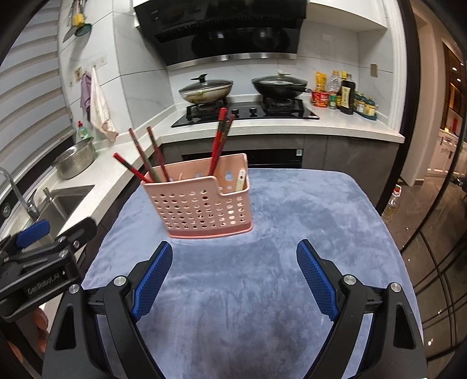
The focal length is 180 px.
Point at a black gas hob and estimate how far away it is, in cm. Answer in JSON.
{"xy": [268, 108], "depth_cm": 91.4}
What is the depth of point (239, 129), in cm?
75.5
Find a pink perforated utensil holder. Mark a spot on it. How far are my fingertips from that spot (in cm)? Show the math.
Where the fingertips would meet: at (236, 245), depth ≈ 12.9 cm
Pink perforated utensil holder: at (198, 205), depth ≈ 31.5 cm
Forward = object depth - fingertip depth = 31.5 - 12.9 = 18.6 cm
Right of the fingertips ≈ -6.4 cm
Down from the fingertips ≈ -1.9 cm
Total distance = √(forward² + right² + down²) = √(18.6² + (-6.4)² + (-1.9)²) = 19.8 cm
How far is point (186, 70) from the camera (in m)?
1.049
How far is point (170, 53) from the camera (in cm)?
86.3
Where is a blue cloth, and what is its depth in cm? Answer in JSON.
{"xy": [235, 310], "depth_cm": 24.0}
